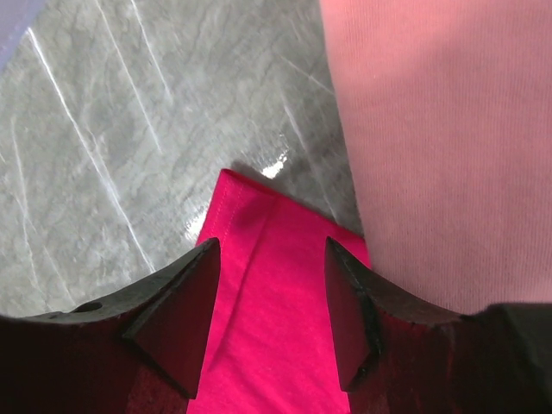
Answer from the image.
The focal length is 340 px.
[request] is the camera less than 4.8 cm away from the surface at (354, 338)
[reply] No
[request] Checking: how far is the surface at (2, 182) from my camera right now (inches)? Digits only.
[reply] 8.2
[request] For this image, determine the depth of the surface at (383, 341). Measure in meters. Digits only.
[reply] 0.060
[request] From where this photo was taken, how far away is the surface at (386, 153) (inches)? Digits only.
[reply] 3.7
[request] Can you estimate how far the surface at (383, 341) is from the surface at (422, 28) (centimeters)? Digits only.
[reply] 7.2
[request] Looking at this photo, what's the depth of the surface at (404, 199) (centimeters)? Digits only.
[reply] 9.6
